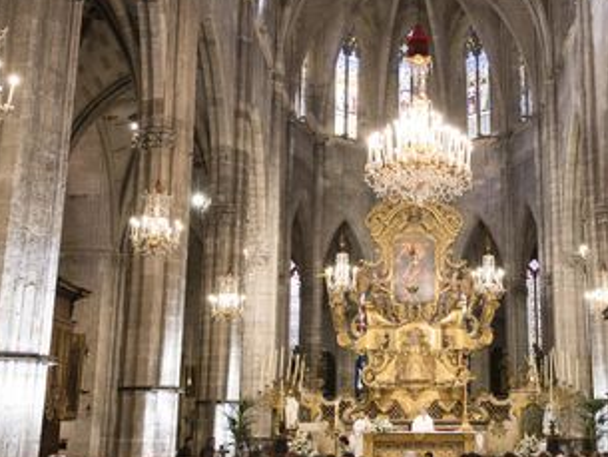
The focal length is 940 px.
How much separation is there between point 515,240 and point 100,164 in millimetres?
15132

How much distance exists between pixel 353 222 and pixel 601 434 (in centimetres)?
1790

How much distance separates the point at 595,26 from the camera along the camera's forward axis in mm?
22869

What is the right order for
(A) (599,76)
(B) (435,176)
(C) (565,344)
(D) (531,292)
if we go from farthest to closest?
(D) (531,292) > (C) (565,344) > (A) (599,76) > (B) (435,176)

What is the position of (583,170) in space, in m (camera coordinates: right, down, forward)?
(7.48, -1.55, 24.61)

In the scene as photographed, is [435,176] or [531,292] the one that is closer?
[435,176]

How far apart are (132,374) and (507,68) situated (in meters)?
23.6

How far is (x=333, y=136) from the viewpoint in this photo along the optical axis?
117 ft

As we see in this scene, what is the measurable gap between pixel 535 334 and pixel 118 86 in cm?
1703

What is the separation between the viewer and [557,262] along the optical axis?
27.4 metres

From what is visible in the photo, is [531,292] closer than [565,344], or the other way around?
[565,344]

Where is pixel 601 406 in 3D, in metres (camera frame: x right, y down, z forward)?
(5.94, 3.56, 18.46)

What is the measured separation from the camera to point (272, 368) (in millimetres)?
26878

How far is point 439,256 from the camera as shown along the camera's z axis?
26.9m

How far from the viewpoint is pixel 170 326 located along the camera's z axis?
1621 centimetres

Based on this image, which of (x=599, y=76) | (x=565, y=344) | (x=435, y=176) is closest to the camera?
(x=435, y=176)

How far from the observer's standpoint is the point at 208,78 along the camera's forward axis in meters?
22.0

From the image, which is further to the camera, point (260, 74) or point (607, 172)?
point (260, 74)

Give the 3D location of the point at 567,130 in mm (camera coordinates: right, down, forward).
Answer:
(7793, -2893, 27200)

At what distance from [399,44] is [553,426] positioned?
755 inches

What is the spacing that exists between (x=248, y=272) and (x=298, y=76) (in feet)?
35.2

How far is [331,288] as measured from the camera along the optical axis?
2620 centimetres

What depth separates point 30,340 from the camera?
1076 centimetres
